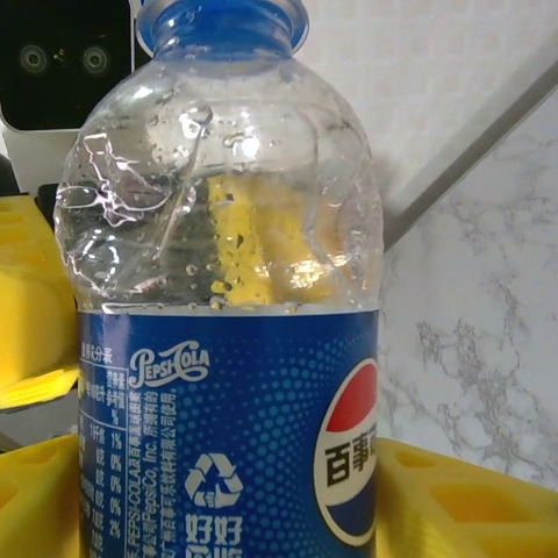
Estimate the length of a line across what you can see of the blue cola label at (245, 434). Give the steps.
Physical size ≈ 4.6 cm
Edge pixels: (79, 434), (376, 434)
Apparent size = 376 - 79 = 297 px
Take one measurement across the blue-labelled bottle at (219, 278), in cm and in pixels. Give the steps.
Physical size ≈ 4.8 cm
Edge pixels: (70, 278), (379, 278)
Apparent size = 379 - 70 = 309 px
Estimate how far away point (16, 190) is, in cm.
21.3
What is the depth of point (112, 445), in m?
0.064
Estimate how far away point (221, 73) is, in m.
0.073
